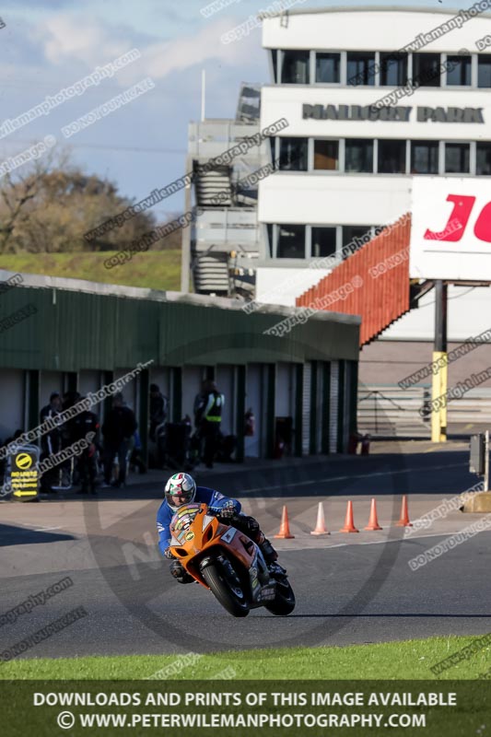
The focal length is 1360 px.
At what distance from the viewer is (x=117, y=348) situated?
30.0 meters

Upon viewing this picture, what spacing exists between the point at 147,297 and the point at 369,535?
1214cm

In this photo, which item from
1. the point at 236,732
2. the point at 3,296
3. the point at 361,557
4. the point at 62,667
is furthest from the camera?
the point at 3,296

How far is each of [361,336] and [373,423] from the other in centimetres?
679

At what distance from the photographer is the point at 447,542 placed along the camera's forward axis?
20.1 meters

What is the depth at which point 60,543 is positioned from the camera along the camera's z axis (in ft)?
62.2

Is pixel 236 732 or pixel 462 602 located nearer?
pixel 236 732

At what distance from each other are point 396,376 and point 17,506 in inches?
1635

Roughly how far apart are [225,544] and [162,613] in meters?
1.58

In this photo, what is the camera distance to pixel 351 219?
64.0 m

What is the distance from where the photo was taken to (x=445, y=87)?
6419 cm

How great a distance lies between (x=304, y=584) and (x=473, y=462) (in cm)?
964

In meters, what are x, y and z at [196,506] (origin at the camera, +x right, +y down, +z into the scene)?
(-0.44, 1.23, 12.17)

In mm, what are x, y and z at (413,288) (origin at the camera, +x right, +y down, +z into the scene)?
(5929, -2818, 48250)

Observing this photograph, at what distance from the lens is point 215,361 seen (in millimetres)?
35812

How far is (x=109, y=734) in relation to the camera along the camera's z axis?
288 inches

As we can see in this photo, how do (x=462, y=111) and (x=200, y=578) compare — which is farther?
(x=462, y=111)

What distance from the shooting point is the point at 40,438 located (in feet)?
84.0

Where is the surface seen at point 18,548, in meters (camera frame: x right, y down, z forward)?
(-3.03, 2.41, 18.25)

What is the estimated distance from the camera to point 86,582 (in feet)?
51.0

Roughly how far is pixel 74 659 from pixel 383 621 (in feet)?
11.9

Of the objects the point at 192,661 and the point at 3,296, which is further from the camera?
the point at 3,296

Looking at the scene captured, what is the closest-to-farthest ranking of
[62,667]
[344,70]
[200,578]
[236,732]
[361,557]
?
[236,732] < [62,667] < [200,578] < [361,557] < [344,70]
